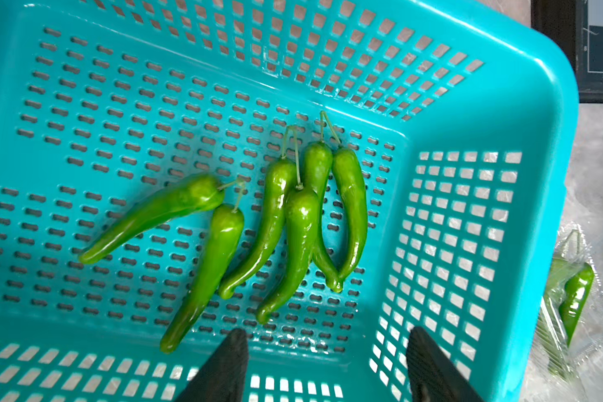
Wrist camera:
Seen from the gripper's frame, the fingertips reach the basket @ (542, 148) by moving 11.0 centimeters right, 4.0 centimeters up and 7.4 centimeters forward.
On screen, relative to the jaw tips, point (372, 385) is lower.
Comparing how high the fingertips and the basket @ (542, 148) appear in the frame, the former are lower.
